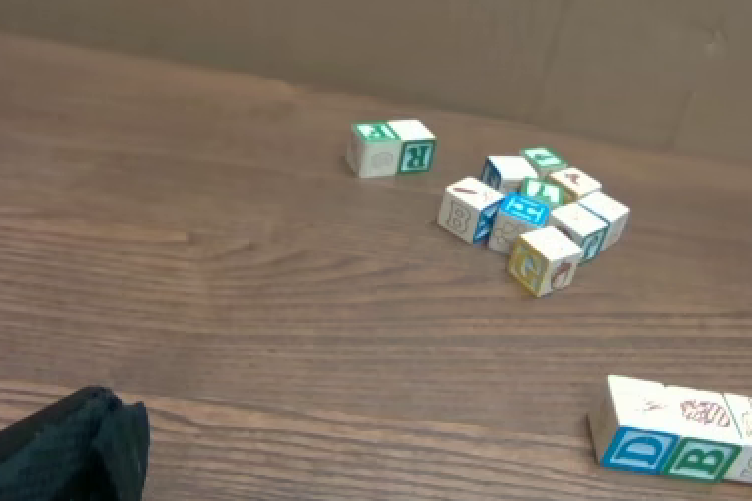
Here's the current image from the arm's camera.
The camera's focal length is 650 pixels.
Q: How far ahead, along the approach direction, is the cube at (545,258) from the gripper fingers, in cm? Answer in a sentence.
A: The forward distance from the fingertips along the tool axis to the cube at (545,258) is 26.5 cm.
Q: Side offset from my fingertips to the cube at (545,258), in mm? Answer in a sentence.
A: To line the gripper up with the cube at (545,258), it needs to move 61 mm to the right.
